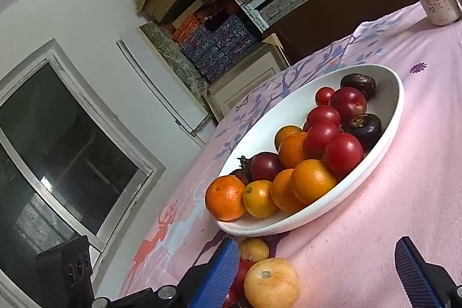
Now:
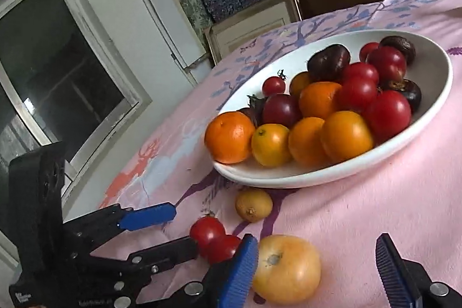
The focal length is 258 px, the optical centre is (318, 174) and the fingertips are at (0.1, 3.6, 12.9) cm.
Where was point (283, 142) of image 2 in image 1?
[267, 195]
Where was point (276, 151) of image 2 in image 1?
[263, 203]
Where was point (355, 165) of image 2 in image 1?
[326, 202]
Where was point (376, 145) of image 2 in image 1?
[338, 182]
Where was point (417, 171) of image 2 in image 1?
[383, 194]
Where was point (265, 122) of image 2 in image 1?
[252, 179]
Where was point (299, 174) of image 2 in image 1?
[283, 219]
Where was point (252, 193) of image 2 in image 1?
[250, 243]
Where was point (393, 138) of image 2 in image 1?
[350, 172]
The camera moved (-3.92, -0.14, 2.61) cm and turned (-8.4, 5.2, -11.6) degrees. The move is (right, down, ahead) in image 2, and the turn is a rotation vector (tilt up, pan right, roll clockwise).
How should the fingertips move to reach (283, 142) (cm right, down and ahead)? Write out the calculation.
Same point in image 1: (267, 195)
Lens distortion: small
Without the rotation = (267, 195) rotated by (8.4, -5.2, 11.6) degrees = (243, 144)
Disparity in x = 243 − 283 = -40 px
Pixels from centre = 243 − 318 = -75 px
Depth = (focal length × move right − pixels from centre × move ahead) / disparity = (258 × (-3.92) − (-75) × 2.61) / (-40) = (-1011.36 − (-195.75)) / (-40) = -815.61 / (-40) = 20.4 cm
Right of the camera = (x − centre x) × depth / focal length = (283 − 318) × 20.4 / 258 = -2.8 cm
Down from the camera = (y − centre y) × depth / focal length = (142 − 174) × 20.4 / 258 = -2.5 cm
Offset = (right, down, depth) − fingertips = (-2.8, -2.5, 20.4) − (0.1, 3.6, 12.9) = (-2.9, -6.1, 7.5) cm
Would the fingertips close on that exact spot? no
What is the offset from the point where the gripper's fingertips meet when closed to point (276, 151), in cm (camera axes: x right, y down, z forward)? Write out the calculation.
Same point in image 1: (263, 203)
Lens distortion: small
Without the rotation = (263, 203) rotated by (8.4, -5.2, 11.6) degrees = (237, 151)
Disparity in x = 237 − 276 = -39 px
Pixels from centre = 237 − 318 = -81 px
Depth = (focal length × move right − pixels from centre × move ahead) / disparity = (258 × (-3.92) − (-81) × 2.61) / (-39) = (-1011.36 − (-211.41)) / (-39) = -799.95 / (-39) = 20.5 cm
Right of the camera = (x − centre x) × depth / focal length = (276 − 318) × 20.5 / 258 = -3.3 cm
Down from the camera = (y − centre y) × depth / focal length = (151 − 174) × 20.5 / 258 = -1.8 cm
Offset = (right, down, depth) − fingertips = (-3.3, -1.8, 20.5) − (0.1, 3.6, 12.9) = (-3.4, -5.4, 7.6) cm
Would the fingertips close on that exact spot? no
